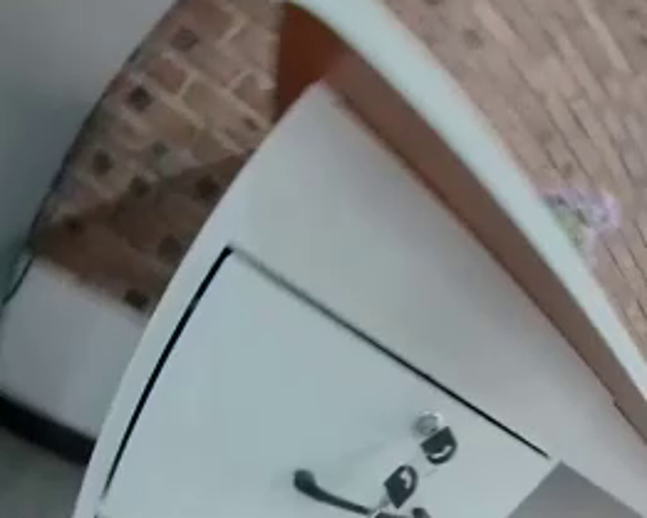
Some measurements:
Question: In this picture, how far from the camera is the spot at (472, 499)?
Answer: roughly 0.240 m

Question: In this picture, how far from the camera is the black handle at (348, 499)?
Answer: roughly 0.217 m

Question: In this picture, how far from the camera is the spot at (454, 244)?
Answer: roughly 0.191 m

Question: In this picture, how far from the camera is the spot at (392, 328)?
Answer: roughly 0.199 m

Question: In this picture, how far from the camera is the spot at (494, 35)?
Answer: roughly 0.702 m

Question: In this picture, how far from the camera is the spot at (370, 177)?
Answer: roughly 0.180 m

